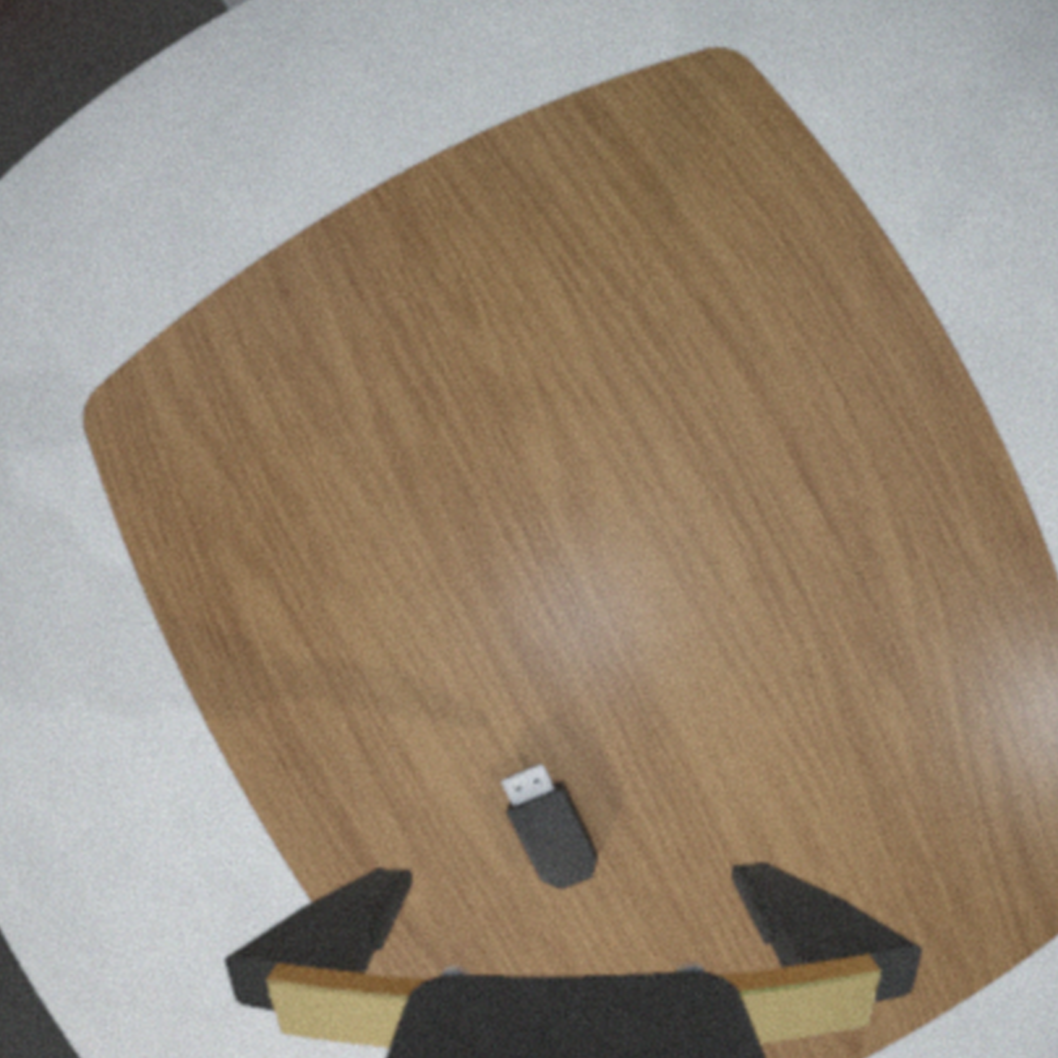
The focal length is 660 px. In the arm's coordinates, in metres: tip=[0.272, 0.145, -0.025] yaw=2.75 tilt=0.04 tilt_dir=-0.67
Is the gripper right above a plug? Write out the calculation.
Plug: at (549, 829)
Where the gripper would land: (579, 779)
Error right in the picture ≈ -0.009 m
Error up in the picture ≈ -0.013 m
Picture right, in the arm's axes = (cos(yaw), sin(yaw)) = (cos(2.75), sin(2.75)) = (-0.924, 0.382)
Picture up, in the arm's axes = (-sin(yaw), cos(yaw)) = (-0.382, -0.924)
Move = error right · picture right + error up · picture up = -0.009 · (-0.924, 0.382) + (-0.013) · (-0.382, -0.924) = (0.013, 0.009) m
Goal = tip + move = (0.272, 0.145) + (0.013, 0.009) = (0.285, 0.154) m
Distance to move = √(0.013² + 0.009²) = 0.016 m
Lined up (within 0.02 m)? 0.016 < 0.02, so yes
